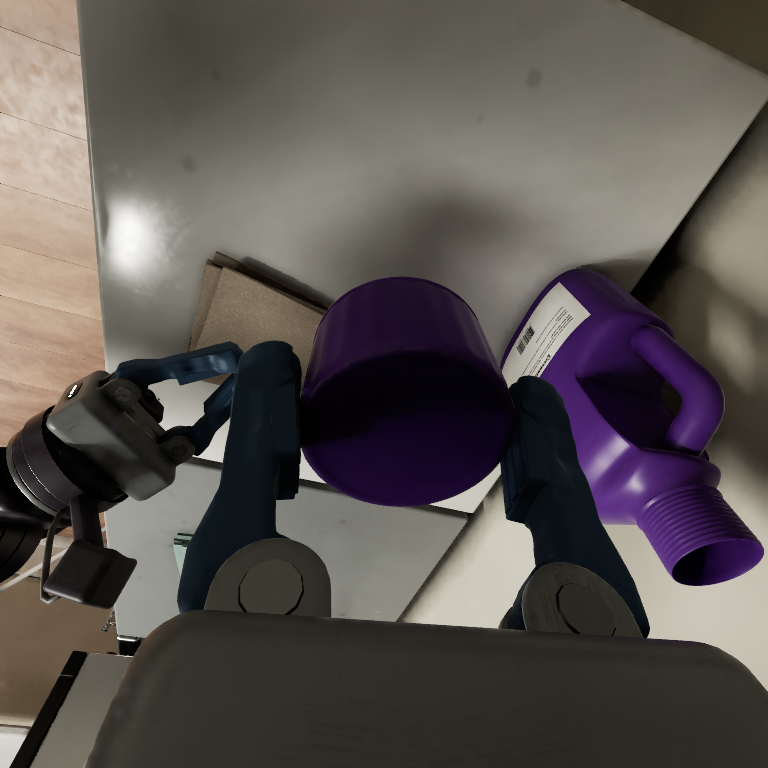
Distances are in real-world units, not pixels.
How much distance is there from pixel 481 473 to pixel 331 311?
0.064 m

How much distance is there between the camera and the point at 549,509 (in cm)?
8.8

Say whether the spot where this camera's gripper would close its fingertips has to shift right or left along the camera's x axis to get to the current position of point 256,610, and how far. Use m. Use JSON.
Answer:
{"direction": "left", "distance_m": 0.023}

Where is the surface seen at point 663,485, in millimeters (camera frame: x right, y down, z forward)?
(182, 66, 266)

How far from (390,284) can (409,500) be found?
0.063m

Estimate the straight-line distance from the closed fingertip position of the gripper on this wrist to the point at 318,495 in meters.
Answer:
0.549

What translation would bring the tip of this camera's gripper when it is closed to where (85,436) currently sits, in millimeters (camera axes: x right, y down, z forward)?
(-167, 27, 98)

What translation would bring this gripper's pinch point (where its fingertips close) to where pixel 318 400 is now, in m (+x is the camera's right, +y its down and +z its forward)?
(-0.021, 0.002, -0.026)

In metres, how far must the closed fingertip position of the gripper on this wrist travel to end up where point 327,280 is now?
0.335

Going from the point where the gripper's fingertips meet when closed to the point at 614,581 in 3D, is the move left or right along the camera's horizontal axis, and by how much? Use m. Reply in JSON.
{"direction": "right", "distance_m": 0.036}

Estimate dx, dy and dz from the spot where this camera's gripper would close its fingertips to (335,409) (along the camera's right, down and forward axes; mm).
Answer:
(-17, 4, -24)

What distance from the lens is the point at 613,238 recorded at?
1.348 ft

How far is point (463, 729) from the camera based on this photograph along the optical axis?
0.126 feet

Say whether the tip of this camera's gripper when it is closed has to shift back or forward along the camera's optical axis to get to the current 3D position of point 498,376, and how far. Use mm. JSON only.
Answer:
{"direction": "back", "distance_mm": 27}

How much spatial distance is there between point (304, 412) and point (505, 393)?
0.160 ft

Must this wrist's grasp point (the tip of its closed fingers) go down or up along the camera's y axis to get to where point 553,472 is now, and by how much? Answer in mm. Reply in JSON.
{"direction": "down", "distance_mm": 18}

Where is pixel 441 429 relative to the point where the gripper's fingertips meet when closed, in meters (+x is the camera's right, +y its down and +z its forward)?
(0.009, 0.010, -0.019)

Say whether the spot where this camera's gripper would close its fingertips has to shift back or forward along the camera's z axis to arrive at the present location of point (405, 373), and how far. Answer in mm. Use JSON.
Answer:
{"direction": "back", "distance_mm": 29}

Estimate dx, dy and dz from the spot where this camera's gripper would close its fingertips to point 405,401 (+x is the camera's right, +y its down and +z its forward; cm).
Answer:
(0.0, 0.2, -2.5)

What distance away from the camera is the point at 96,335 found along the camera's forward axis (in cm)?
141.8
